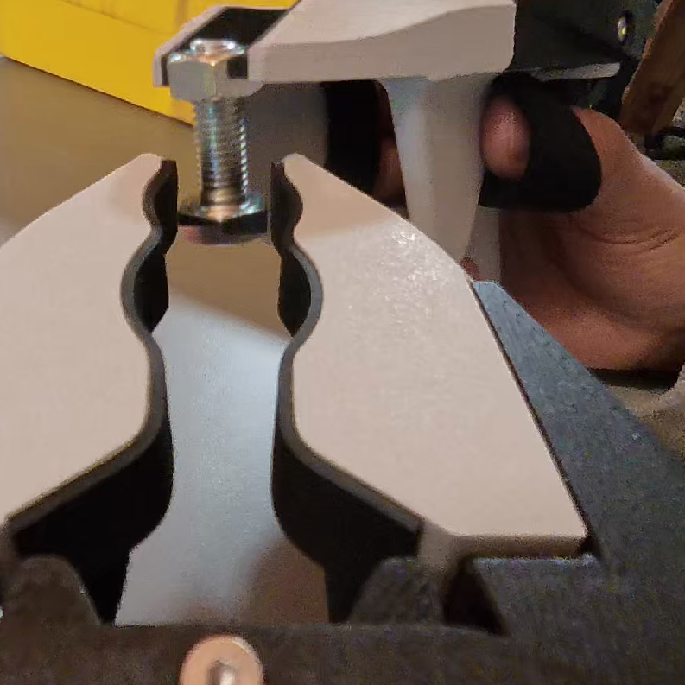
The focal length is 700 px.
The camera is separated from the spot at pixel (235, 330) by 27 cm.
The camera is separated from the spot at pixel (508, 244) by 22 cm.
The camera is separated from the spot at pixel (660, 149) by 241 cm.
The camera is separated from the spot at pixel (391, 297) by 9 cm.
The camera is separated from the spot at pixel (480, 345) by 9 cm.
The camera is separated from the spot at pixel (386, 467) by 7 cm.
